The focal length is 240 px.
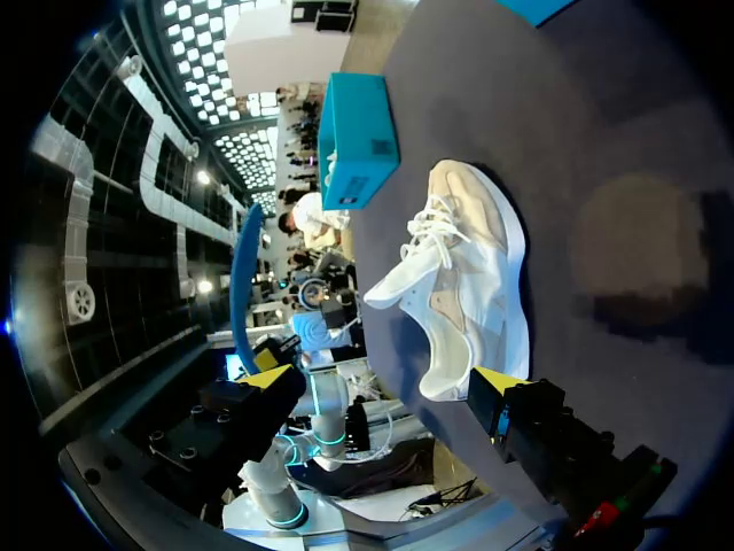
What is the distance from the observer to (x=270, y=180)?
279.48 inches

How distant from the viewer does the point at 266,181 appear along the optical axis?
7.087 metres

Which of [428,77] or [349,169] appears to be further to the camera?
[349,169]

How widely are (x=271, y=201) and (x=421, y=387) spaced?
826.1 centimetres

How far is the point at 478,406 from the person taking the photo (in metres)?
0.091

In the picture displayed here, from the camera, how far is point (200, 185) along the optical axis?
519.7 cm

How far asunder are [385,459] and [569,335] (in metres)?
2.772

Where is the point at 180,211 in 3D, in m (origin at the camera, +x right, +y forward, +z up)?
(-5.139, 4.326, 1.784)

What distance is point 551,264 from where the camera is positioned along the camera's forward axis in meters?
0.199

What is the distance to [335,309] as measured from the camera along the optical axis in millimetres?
2818

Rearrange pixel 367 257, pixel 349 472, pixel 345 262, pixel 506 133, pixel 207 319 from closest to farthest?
1. pixel 506 133
2. pixel 367 257
3. pixel 349 472
4. pixel 345 262
5. pixel 207 319

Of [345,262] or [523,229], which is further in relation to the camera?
[345,262]

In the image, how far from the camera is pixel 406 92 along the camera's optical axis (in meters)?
0.394

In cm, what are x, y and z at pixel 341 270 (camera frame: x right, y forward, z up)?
(-67.2, 383.1, 18.9)

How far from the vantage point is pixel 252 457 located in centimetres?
6.0

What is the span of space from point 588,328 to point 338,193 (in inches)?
25.05

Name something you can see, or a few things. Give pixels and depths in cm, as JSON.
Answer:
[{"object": "shoe", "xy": [470, 287], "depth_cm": 21.7}]

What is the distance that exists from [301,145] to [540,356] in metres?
7.269
